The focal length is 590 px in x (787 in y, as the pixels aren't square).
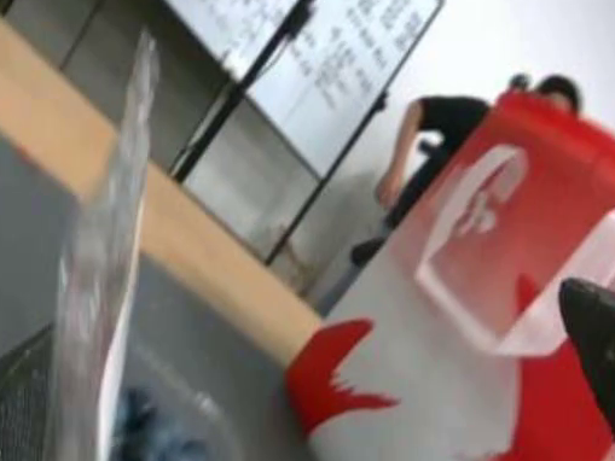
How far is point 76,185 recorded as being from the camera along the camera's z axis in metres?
0.47

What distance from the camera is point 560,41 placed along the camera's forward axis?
2996mm

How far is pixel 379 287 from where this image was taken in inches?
20.70

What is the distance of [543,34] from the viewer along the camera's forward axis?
2968 mm

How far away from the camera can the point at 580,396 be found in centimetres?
37.2

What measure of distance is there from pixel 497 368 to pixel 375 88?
2526mm

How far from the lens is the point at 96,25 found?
2.48 metres

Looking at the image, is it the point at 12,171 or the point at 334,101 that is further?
the point at 334,101

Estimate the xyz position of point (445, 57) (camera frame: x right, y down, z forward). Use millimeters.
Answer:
(656, -620, 2909)

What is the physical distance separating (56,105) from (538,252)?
17.59 inches

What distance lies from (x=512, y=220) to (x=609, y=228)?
78mm

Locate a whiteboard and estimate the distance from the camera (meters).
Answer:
(337, 35), 2.677 meters

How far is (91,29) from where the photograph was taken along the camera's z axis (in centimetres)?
247.7

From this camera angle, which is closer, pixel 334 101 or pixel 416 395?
pixel 416 395

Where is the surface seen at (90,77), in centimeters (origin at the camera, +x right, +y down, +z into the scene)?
(-96.0, -50.5, 255.4)

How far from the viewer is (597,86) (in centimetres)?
310.1

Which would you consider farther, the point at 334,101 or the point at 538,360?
the point at 334,101

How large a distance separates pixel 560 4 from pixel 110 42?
2108 mm
